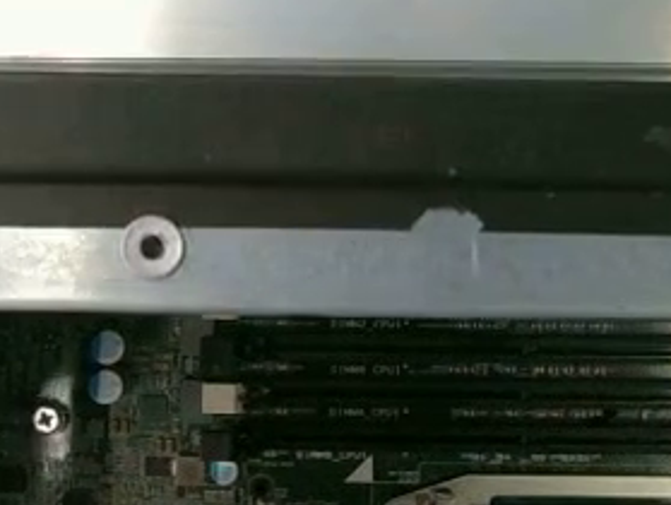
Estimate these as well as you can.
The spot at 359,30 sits 252 mm from the camera.
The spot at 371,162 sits 73 mm from the camera.
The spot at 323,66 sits 252 mm from the camera.
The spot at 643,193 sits 75 mm from the camera.
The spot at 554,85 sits 73 mm from the camera.
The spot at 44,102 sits 72 mm from the camera.
